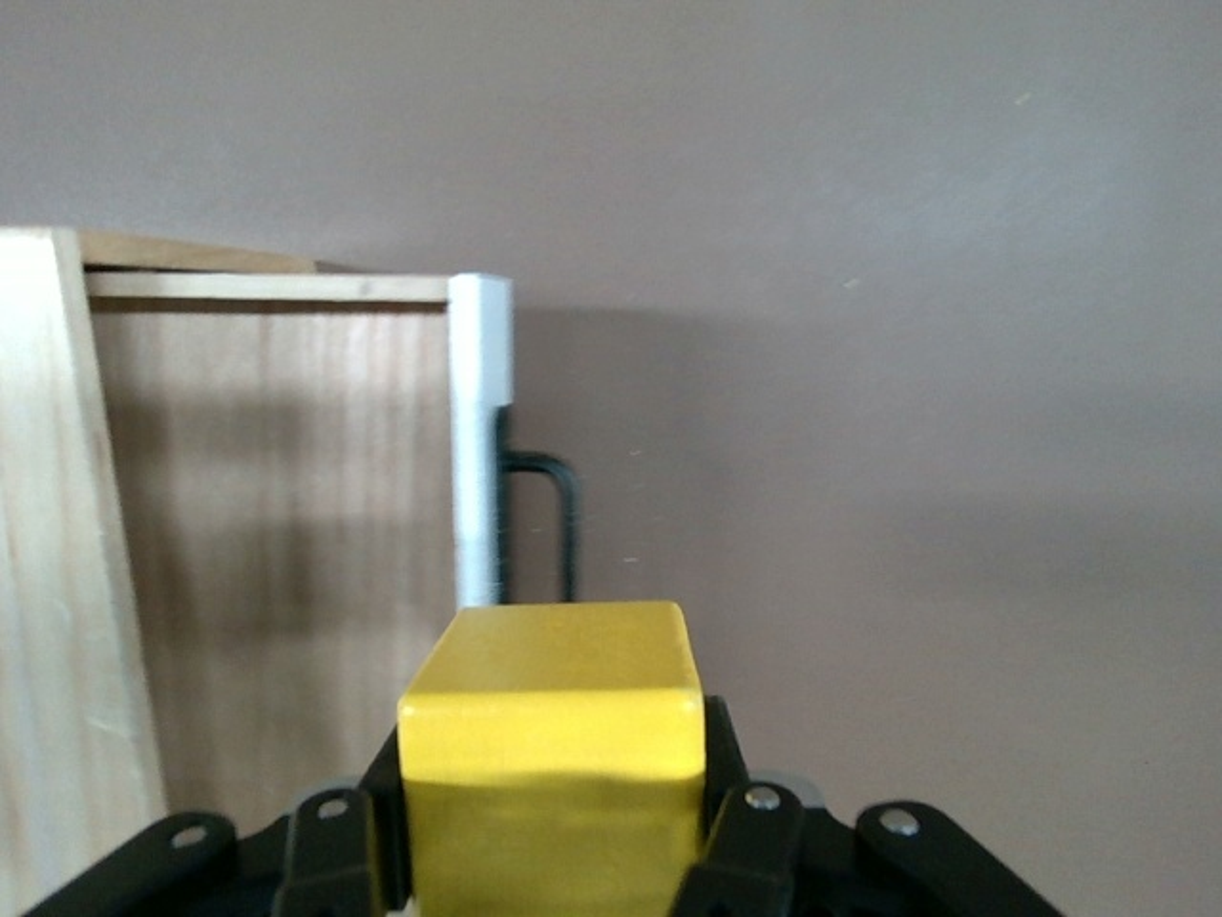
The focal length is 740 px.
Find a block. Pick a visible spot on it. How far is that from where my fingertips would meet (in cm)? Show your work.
Where the fingertips would meet: at (567, 730), depth: about 16.4 cm
Block: at (550, 753), depth: about 11.9 cm
Ahead = object depth - fingertip depth = 11.9 - 16.4 = -4.5 cm
Right of the fingertips: about 0.0 cm
Down from the fingertips: about -1.3 cm
Distance = sqrt(ahead^2 + right^2 + down^2) = sqrt((-4.5)^2 + 0.0^2 + (-1.3)^2) = 4.7 cm
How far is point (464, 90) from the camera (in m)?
0.427
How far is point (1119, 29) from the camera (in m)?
0.400
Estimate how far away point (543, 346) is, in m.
0.453
